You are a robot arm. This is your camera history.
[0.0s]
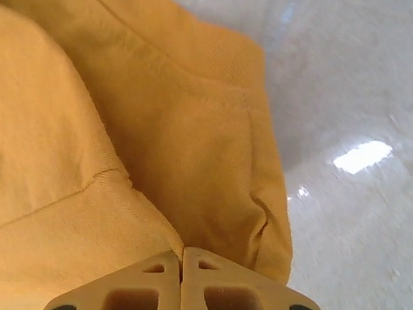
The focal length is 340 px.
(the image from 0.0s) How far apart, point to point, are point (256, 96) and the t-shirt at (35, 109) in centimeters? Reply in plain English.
The direct distance between point (256, 96) and the t-shirt at (35, 109) works out to 8.0 cm.
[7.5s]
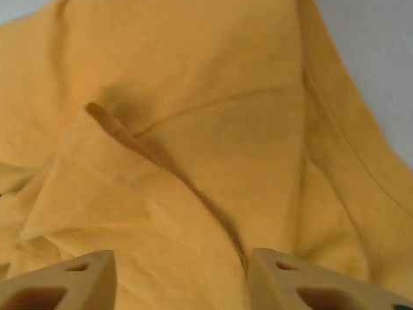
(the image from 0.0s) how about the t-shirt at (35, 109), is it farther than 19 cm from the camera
No
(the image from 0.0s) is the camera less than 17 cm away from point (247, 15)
Yes
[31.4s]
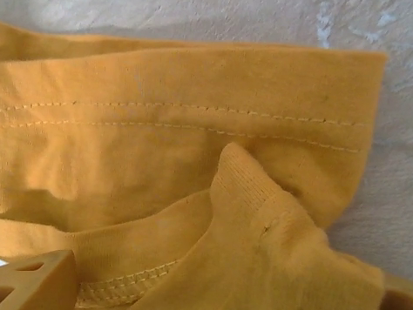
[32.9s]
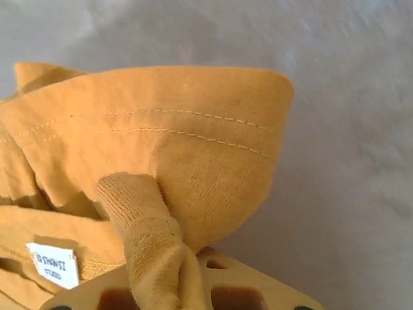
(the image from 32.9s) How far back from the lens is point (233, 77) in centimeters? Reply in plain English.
The photo places point (233, 77) at a depth of 9.4 cm.
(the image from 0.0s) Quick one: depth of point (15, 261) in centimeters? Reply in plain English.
Seen from the camera, point (15, 261) lies at a depth of 13.4 cm.
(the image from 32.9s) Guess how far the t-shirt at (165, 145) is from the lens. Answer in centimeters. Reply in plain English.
Along the camera's viewing axis, the t-shirt at (165, 145) is 10.1 cm out.
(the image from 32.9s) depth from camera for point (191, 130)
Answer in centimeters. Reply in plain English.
The camera sees point (191, 130) at a depth of 9.9 cm.
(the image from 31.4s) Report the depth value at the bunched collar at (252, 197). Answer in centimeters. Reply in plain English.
The bunched collar at (252, 197) appears at a camera distance of 8.3 cm.
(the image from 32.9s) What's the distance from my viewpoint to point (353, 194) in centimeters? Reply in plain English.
In camera coordinates, point (353, 194) has a depth of 15.4 cm.
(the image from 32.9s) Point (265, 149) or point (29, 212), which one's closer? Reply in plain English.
Measured from the camera, the closer of point (29, 212) and point (265, 149) is point (265, 149).
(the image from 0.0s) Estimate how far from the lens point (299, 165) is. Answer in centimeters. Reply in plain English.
The camera depth at point (299, 165) is 12.6 cm.
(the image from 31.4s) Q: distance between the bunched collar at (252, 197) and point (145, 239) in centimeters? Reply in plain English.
From the bunched collar at (252, 197) to point (145, 239) it is 3.7 cm.
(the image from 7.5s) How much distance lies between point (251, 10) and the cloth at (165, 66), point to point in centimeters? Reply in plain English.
A string stretched from point (251, 10) to the cloth at (165, 66) would measure 5.5 cm.
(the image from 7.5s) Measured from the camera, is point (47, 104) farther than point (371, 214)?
Yes
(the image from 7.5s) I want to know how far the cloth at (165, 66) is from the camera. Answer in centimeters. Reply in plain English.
Measured from the camera, the cloth at (165, 66) is 19.1 cm away.
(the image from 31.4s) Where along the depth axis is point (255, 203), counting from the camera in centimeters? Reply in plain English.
The camera sees point (255, 203) at a depth of 8.2 cm.
